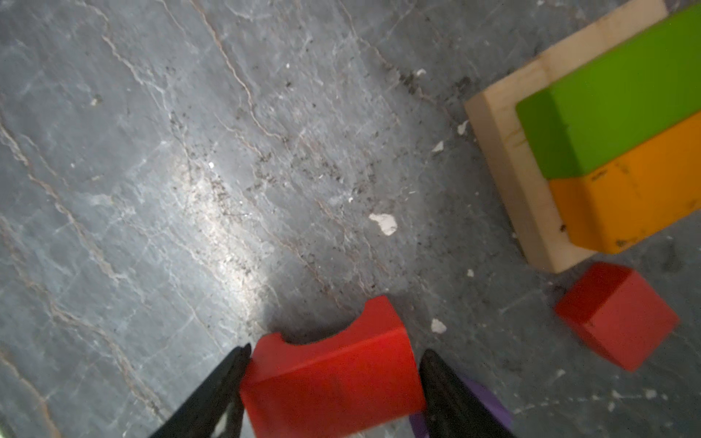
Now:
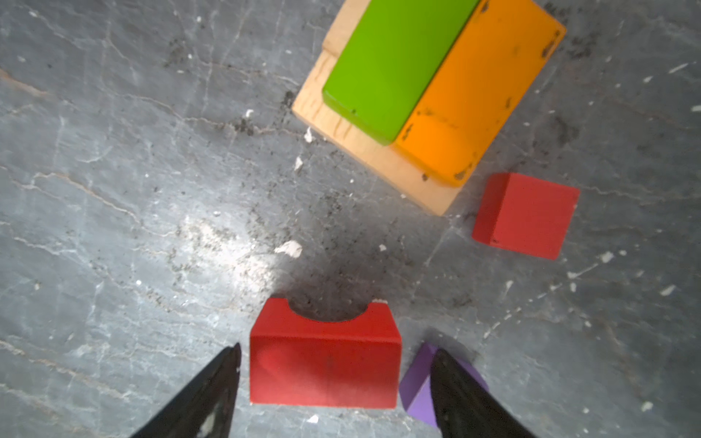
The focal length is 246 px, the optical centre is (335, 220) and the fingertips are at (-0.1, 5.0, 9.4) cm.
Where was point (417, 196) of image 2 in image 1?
[545, 242]
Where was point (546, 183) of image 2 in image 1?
[658, 299]
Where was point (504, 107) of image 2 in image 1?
[687, 205]
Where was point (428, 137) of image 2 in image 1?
[614, 191]
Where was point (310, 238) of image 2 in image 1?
[409, 223]
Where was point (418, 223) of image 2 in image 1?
[513, 269]
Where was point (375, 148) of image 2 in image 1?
[534, 175]
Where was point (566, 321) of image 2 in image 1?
[590, 436]
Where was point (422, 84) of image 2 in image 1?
[634, 141]
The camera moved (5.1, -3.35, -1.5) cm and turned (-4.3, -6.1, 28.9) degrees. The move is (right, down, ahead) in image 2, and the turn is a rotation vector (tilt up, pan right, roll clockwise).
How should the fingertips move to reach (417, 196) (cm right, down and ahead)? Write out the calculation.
In image 1: (545, 242)
Lens distortion: small
Corrected for the turn = (545, 242) rotated by (4.3, 6.1, -28.9) degrees = (574, 102)
Parallax in x = 574 − 417 = 157 px
Pixels from centre = 574 − 335 = 239 px
Depth = (focal length × move right − pixels from centre × move ahead) ÷ parallax = (246 × 5.1 − 239 × (-1.5)) ÷ 157 = (1254.6 − (-358.5)) ÷ 157 = 1613.1 ÷ 157 = 10.3 cm
Right of the camera = (x − centre x) × depth ÷ focal length = (417 − 335) × 10.3 ÷ 246 = 3.4 cm
Down from the camera = (y − centre y) × depth ÷ focal length = (196 − 220) × 10.3 ÷ 246 = -1.0 cm
Offset = (right, down, depth) − fingertips = (3.4, -1.0, 10.3) − (-0.1, 5.0, 9.4) = (3.5, -6.0, 0.9) cm
Is that point where the fingertips would close? no
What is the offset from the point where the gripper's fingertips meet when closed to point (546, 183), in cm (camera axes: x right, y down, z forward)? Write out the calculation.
In image 1: (658, 299)
Lens distortion: small
Corrected for the turn = (658, 299) rotated by (4.3, 6.1, -28.9) degrees = (736, 91)
Parallax in x = 736 − 546 = 190 px
Pixels from centre = 736 − 335 = 401 px
Depth = (focal length × move right − pixels from centre × move ahead) ÷ parallax = (246 × 5.1 − 401 × (-1.5)) ÷ 190 = (1254.6 − (-601.5)) ÷ 190 = 1856.1 ÷ 190 = 9.8 cm
Right of the camera = (x − centre x) × depth ÷ focal length = (546 − 335) × 9.8 ÷ 246 = 8.4 cm
Down from the camera = (y − centre y) × depth ÷ focal length = (183 − 220) × 9.8 ÷ 246 = -1.5 cm
Offset = (right, down, depth) − fingertips = (8.4, -1.5, 9.8) − (-0.1, 5.0, 9.4) = (8.5, -6.5, 0.4) cm
Is that point where the fingertips would close? no
